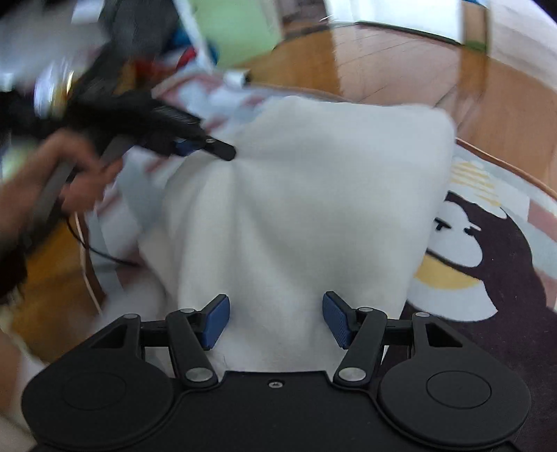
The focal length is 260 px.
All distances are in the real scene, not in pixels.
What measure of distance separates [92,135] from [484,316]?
1.218 ft

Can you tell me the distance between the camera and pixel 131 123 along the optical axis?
17.3 centimetres

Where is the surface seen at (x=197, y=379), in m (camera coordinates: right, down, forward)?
(-0.018, 0.032, 0.054)

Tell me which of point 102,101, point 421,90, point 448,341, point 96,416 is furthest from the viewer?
point 421,90

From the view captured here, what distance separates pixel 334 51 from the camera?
0.771 metres

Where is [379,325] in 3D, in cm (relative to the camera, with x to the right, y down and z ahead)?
(3.4, 2.7, 7.9)

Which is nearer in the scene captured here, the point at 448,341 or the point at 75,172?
the point at 448,341

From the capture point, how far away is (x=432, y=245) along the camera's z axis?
0.734 ft

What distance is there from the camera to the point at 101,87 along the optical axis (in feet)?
0.495

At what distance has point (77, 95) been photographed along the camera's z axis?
0.462 feet

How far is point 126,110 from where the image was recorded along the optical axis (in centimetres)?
16.0

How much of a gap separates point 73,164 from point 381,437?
0.242m

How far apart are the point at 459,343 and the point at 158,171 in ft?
1.696

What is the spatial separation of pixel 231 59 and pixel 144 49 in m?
0.364

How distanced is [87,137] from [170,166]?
301mm

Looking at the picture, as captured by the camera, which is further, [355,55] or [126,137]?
[355,55]

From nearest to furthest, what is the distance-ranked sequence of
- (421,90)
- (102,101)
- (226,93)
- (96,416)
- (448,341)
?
(96,416) < (448,341) < (102,101) < (421,90) < (226,93)

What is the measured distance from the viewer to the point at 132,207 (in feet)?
1.376

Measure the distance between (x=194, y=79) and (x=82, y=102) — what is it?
0.580m

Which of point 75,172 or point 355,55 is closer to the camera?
point 75,172

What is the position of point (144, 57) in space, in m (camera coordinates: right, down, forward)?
(-0.401, -0.575, 0.573)

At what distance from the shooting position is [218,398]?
0.050 m

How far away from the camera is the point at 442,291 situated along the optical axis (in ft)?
0.646
